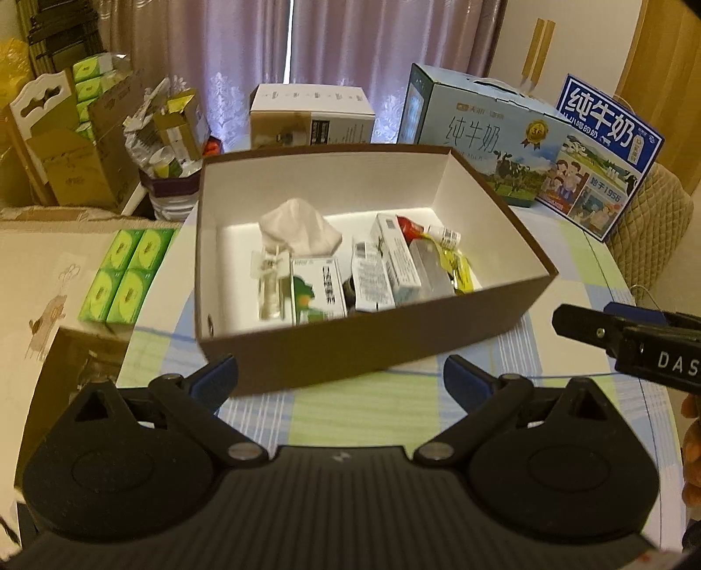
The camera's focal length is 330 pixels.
How far is pixel [411, 328] located from pixel [281, 218]?
[A] 302 millimeters [B] 205 millimeters

B

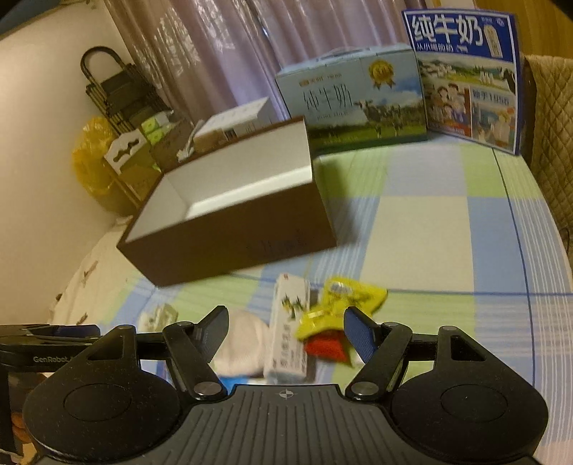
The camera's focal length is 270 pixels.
How far is pixel [439, 186] located from pixel [422, 325]?
[A] 481 millimeters [B] 247 millimeters

B

